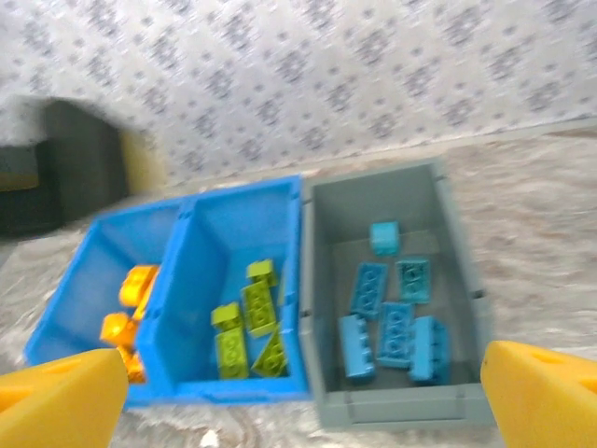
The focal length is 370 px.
Prompt: Need to know how long the light blue brick at x=395, y=347 is before moving on. In mm, please. Digits only.
Response: 68

Prompt: Set the gripper width for the grey bin at x=409, y=193: how wide is it in mm? Digits only.
Response: 150

Prompt: Set the gripper width for the light blue brick at x=395, y=347: how wide is it in mm? Digits only.
Response: 31

Prompt: Tell me how long the grey bin at x=409, y=193 is, end to end. In mm, please. Digits only.
Response: 254

Prompt: Give me the direct distance from the light blue brick at x=395, y=347 to the grey bin at x=409, y=193. In mm, please. Digits only.
Response: 173

